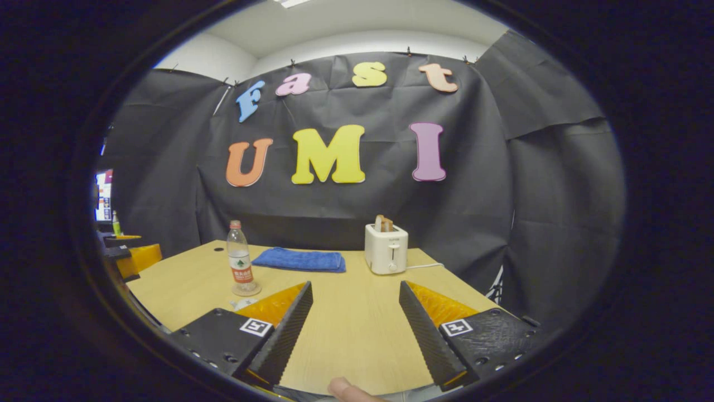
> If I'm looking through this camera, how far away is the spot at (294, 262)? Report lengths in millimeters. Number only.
634
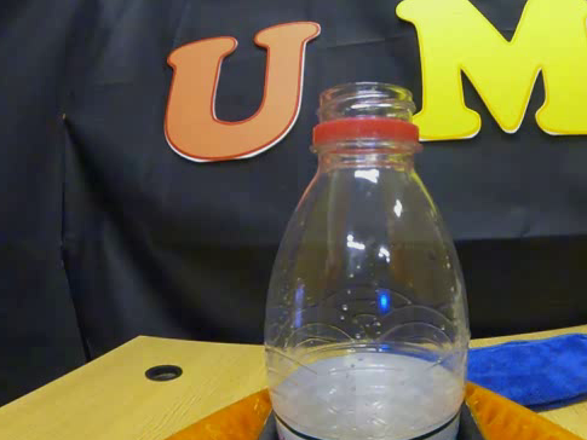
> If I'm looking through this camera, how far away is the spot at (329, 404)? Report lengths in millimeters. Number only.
82
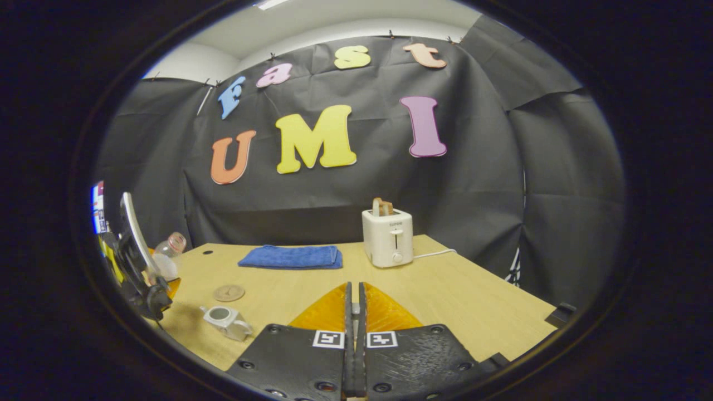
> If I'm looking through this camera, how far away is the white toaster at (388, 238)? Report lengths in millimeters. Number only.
469
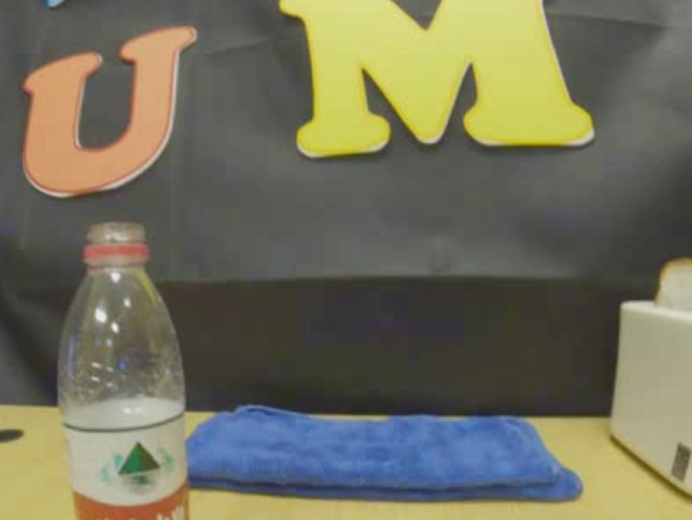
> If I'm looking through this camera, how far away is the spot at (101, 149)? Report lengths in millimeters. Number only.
804
